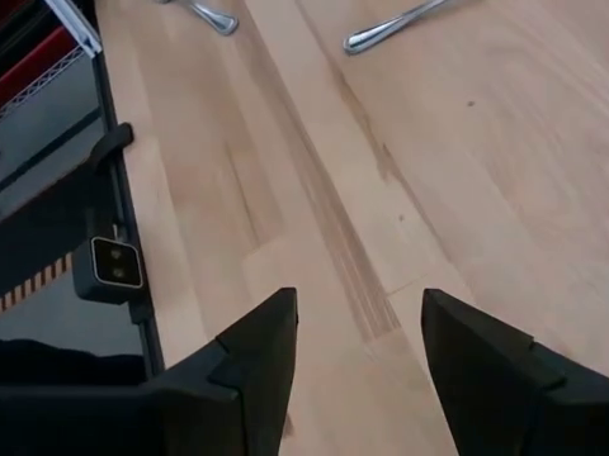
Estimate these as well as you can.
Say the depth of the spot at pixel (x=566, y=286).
22 cm
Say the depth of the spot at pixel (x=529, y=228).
24 cm
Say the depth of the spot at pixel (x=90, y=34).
51 cm
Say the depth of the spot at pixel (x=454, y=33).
30 cm
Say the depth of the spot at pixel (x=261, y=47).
39 cm
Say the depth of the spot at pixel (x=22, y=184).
207 cm
